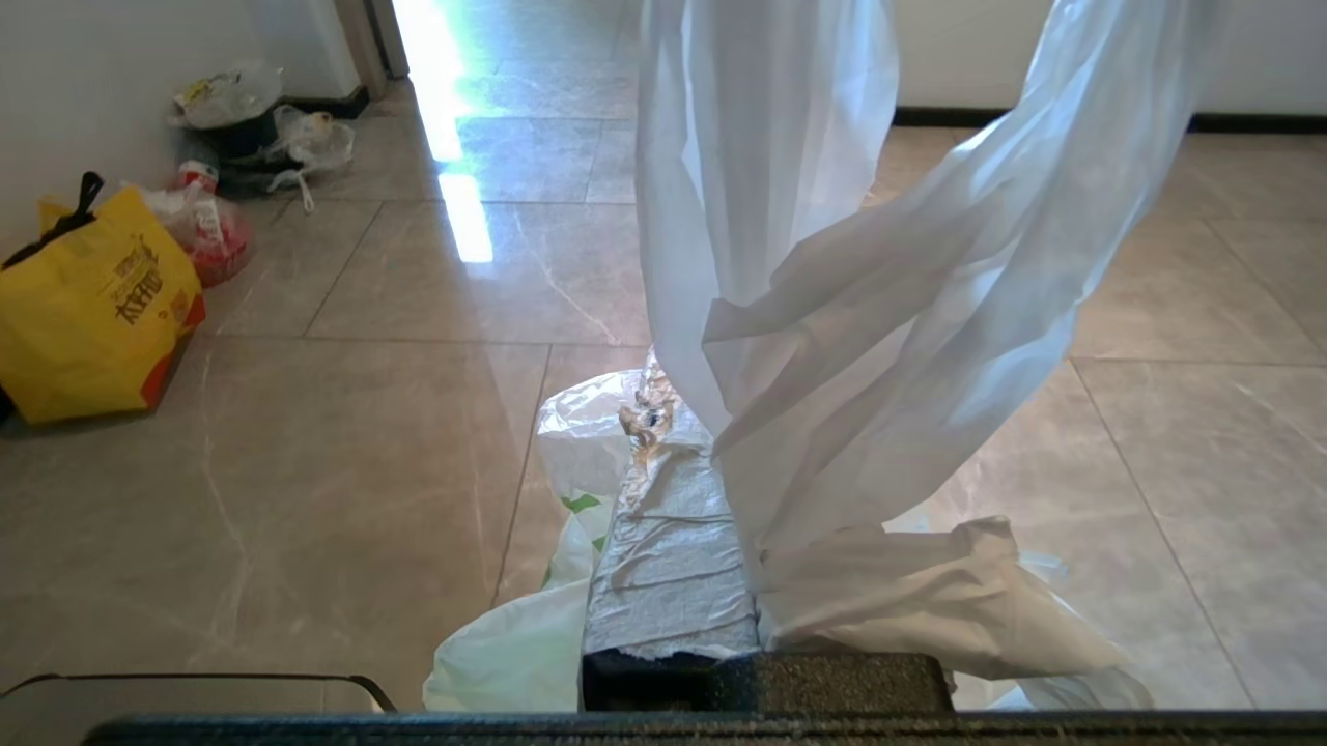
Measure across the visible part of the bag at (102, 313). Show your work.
Actual span ≈ 29.4 cm
Edges: (102, 205), (102, 412)
Span in the image = 412 - 205 = 207 px
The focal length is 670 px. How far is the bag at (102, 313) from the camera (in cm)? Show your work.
Distance = focal length · actual span / span in the image = 670 · 29.4 / 207 = 95.2 cm
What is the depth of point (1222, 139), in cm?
162.9
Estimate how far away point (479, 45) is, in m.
2.00
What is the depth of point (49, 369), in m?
0.88
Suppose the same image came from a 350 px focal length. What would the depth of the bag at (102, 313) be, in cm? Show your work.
Distance = focal length · actual span / span in the image = 350 · 29.4 / 207 = 49.7 cm
